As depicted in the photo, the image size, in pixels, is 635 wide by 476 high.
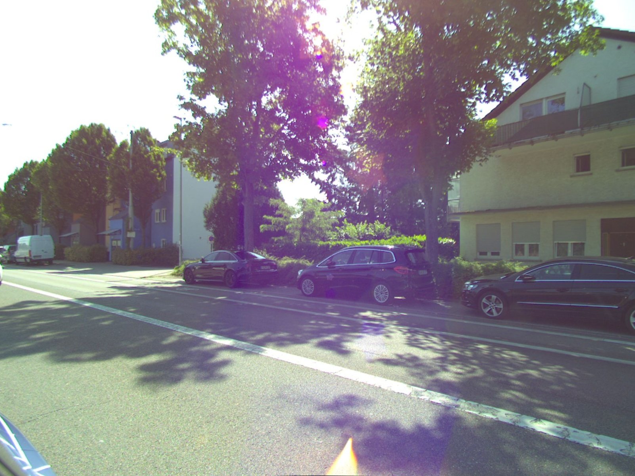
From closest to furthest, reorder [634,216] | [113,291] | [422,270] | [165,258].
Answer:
1. [422,270]
2. [113,291]
3. [634,216]
4. [165,258]

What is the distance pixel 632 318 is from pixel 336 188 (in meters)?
30.0

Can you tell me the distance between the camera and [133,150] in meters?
32.5

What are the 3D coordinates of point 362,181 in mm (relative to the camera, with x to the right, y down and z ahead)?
(4016, -4958, 35264)

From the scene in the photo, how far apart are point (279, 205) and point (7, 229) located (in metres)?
70.4

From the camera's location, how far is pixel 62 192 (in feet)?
122

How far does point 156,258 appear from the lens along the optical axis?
33.2 meters

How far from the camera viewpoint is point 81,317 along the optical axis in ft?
26.6

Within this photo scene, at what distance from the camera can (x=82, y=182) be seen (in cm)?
3884

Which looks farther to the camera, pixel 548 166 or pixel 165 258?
pixel 165 258

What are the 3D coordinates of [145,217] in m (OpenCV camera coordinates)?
(-14.35, -1.70, 33.34)

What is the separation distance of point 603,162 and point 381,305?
12.0m

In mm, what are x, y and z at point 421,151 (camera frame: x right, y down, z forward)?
(3454, -2798, 13124)

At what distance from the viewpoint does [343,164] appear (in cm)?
3701

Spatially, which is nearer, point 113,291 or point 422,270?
point 422,270

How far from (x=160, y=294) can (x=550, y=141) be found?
16177mm

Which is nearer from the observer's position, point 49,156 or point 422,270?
point 422,270

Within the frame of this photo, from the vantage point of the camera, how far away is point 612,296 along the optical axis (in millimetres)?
7358

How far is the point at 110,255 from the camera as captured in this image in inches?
1474

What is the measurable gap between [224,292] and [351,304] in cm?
518

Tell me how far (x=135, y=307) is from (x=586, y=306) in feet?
31.7

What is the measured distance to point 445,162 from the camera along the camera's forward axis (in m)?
12.0

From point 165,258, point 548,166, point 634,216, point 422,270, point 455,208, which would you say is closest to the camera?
point 422,270
